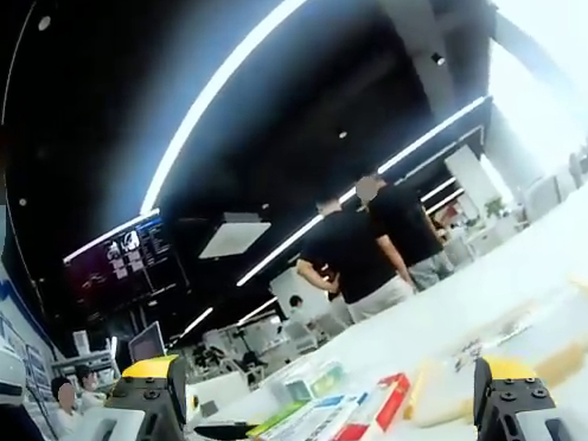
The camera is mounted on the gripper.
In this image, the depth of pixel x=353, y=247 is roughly six feet.
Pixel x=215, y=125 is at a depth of eight feet.
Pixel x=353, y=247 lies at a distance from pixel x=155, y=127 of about seven feet.
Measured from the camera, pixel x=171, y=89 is six feet away.
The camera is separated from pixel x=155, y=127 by six feet.
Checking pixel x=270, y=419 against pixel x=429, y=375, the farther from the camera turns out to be pixel x=270, y=419.
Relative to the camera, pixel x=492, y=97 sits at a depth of ten feet.
